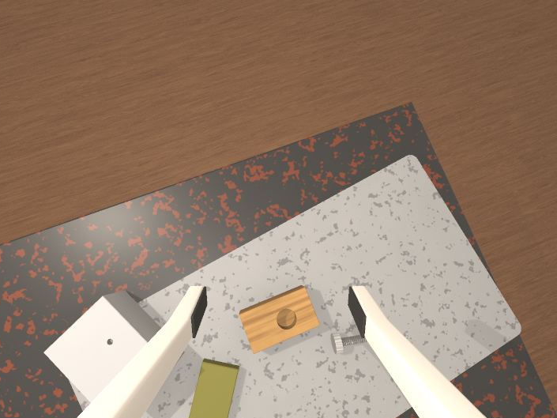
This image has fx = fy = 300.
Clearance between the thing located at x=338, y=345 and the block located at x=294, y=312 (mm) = 18 mm
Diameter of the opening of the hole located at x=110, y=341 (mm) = 5 mm
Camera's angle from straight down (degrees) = 10 deg
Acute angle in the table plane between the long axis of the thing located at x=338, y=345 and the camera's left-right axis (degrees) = 8 deg
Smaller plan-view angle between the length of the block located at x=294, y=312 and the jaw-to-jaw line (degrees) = 21 deg
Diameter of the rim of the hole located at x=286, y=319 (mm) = 19 mm
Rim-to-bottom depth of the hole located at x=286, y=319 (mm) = 13 mm
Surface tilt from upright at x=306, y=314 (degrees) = 90 deg
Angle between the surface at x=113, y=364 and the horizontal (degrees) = 0 deg
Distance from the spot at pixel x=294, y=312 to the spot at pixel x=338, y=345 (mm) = 52 mm
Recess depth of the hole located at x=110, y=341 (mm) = 6 mm
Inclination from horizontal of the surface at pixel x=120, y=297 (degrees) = 90 deg
